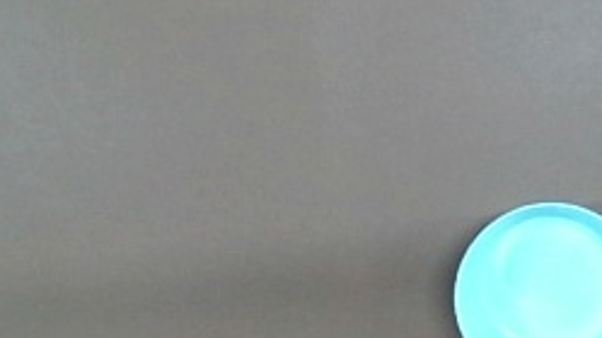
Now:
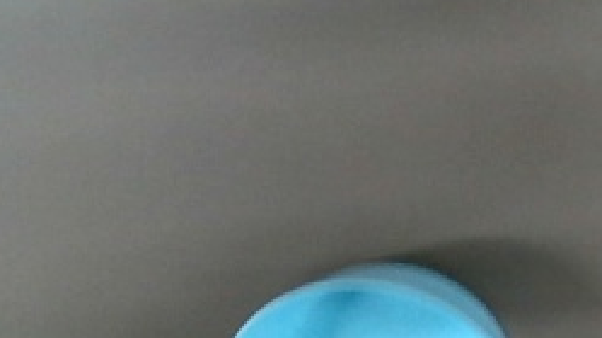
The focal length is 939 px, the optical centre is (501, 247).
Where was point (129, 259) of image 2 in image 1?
[388, 206]
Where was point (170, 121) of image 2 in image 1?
[432, 119]
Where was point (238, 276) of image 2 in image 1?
[457, 219]
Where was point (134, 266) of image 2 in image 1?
[390, 211]
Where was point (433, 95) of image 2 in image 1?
[595, 112]
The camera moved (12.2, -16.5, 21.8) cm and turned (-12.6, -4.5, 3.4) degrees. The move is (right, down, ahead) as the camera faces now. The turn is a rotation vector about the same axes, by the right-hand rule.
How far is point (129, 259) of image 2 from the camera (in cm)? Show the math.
In image 1: (388, 206)
Lens distortion: small
Without the rotation = (388, 206) rotated by (12.6, 4.5, -3.4) degrees = (451, 0)
Parallax in x = 451 - 129 = 322 px
Pixels from centre = 451 - 501 = -50 px
Depth = (focal length × move right - pixels from centre × move ahead) / parallax = (939 × 12.2 - (-50) × 21.8) / 322 = (11455.8 - (-1090)) / 322 = 12545.8 / 322 = 39.0 cm
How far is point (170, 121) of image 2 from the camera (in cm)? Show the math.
In image 1: (432, 119)
Lens distortion: small
Without the rotation = (432, 119) rotated by (12.6, 4.5, -3.4) degrees = (490, -98)
Parallax in x = 490 - 170 = 320 px
Pixels from centre = 490 - 501 = -11 px
Depth = (focal length × move right - pixels from centre × move ahead) / parallax = (939 × 12.2 - (-11) × 21.8) / 320 = (11455.8 - (-239.8)) / 320 = 11695.6 / 320 = 36.5 cm
